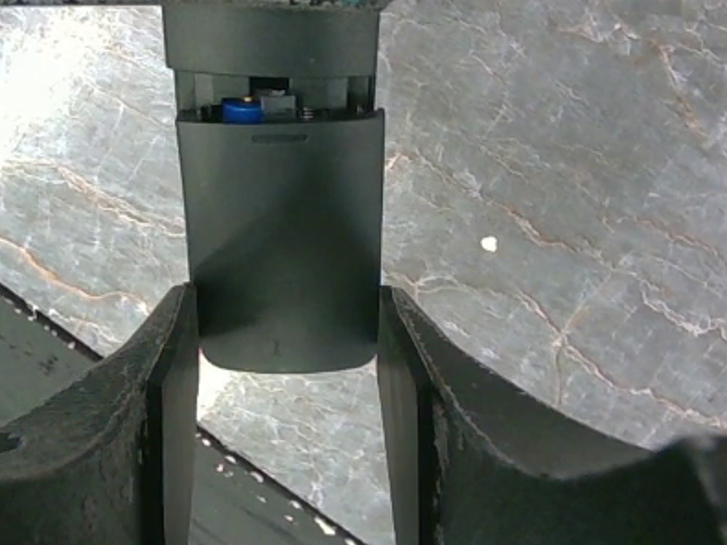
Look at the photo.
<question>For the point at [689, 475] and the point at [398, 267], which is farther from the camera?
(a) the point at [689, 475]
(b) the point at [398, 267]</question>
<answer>b</answer>
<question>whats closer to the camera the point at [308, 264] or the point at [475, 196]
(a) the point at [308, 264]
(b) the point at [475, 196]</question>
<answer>a</answer>
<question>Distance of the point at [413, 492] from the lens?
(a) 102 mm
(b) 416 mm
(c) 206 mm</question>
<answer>a</answer>
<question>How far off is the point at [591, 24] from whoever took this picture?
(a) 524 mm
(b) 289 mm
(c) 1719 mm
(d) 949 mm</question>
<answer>b</answer>
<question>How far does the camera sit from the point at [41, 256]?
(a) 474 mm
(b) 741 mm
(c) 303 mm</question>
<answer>c</answer>
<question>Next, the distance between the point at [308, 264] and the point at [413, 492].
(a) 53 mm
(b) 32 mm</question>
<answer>a</answer>
